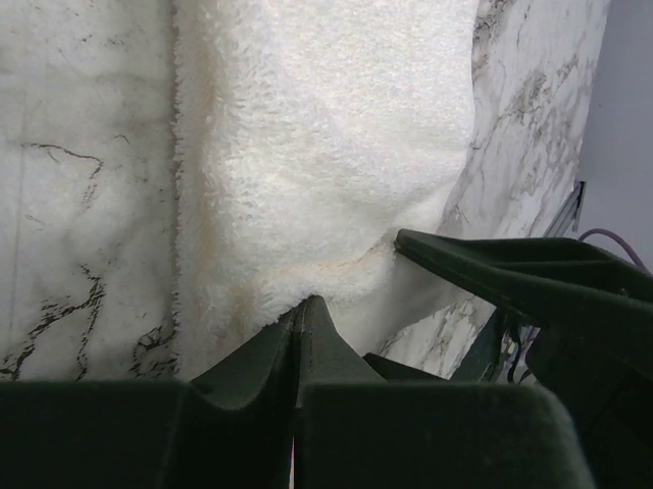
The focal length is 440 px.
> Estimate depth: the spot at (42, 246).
3.4 inches.
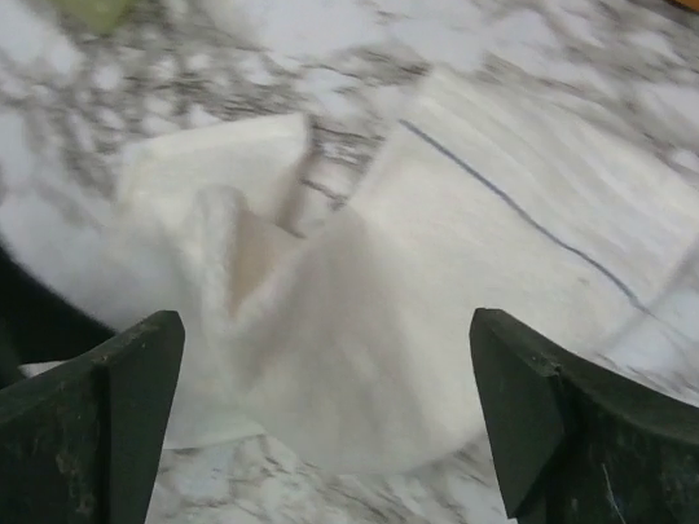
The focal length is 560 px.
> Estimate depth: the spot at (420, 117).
12.5 inches.
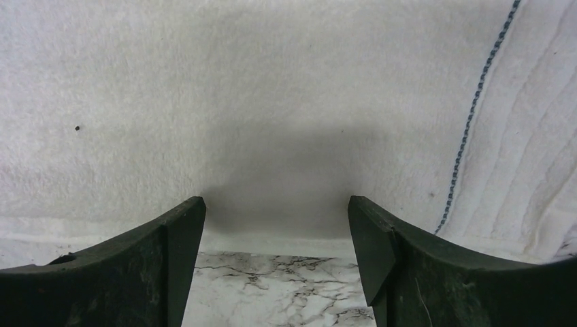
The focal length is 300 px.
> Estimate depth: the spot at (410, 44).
5.3 inches.
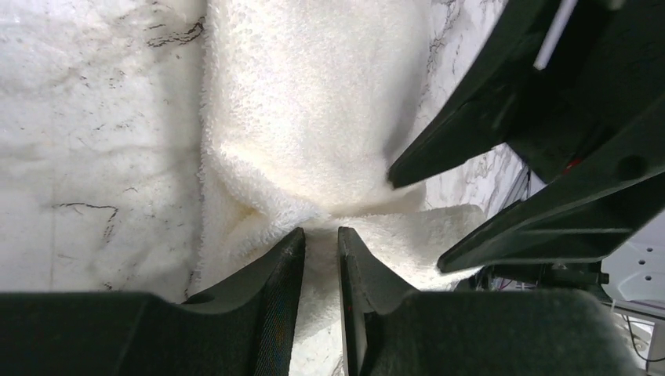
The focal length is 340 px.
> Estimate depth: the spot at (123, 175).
4.0 inches.
